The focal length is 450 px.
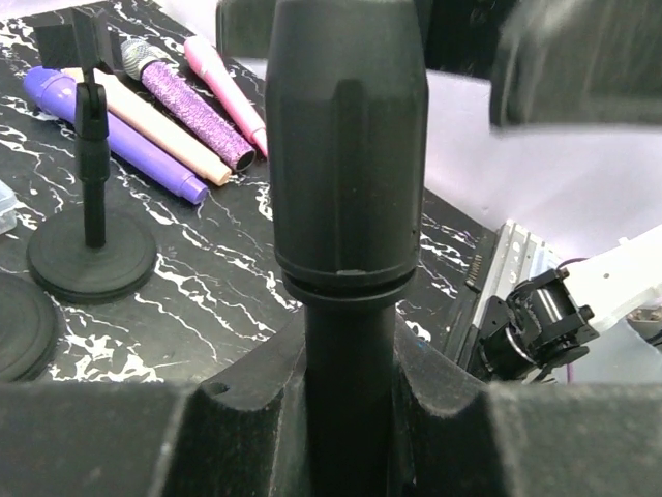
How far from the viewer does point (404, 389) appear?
0.082 m

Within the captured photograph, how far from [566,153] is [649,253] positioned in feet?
0.922

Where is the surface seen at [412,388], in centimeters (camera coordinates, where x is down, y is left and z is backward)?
(2.4, -1.4, -7.5)

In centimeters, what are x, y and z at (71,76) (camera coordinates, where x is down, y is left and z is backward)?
(-20.3, 30.5, -54.4)

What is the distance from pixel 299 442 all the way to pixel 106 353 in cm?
37.1

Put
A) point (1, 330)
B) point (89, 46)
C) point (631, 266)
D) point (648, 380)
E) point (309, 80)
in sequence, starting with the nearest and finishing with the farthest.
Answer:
1. point (309, 80)
2. point (89, 46)
3. point (1, 330)
4. point (631, 266)
5. point (648, 380)

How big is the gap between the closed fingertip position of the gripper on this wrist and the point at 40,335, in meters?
0.329

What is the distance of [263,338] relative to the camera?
1.494ft

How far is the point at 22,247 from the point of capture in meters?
0.428

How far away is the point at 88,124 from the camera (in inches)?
12.69

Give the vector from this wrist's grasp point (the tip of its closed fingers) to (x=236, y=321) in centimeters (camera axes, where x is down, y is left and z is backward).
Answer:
(5.4, 10.1, -30.7)

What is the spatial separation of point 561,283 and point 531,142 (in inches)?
11.42

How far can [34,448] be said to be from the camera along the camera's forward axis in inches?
1.25

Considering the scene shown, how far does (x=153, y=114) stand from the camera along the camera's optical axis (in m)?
0.557

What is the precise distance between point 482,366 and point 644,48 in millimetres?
504

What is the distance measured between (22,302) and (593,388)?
443mm

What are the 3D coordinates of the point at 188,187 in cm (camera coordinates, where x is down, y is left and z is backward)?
(-6.8, 15.9, -51.5)

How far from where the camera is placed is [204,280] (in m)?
0.474

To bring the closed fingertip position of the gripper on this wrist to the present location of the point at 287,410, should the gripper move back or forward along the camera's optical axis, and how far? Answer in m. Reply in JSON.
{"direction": "back", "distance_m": 0.071}

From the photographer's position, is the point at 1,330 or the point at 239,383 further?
the point at 1,330

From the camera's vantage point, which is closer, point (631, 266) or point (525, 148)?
point (631, 266)

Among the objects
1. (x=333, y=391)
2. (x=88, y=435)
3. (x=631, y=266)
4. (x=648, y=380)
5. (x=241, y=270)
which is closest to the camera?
(x=88, y=435)

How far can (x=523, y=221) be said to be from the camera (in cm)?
73.4

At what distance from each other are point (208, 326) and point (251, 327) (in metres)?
0.042

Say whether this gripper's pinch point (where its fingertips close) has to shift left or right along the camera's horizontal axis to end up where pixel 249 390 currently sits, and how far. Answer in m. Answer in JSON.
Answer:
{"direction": "left", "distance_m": 0.020}

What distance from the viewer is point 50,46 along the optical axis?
0.983 feet

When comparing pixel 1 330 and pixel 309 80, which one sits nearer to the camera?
pixel 309 80
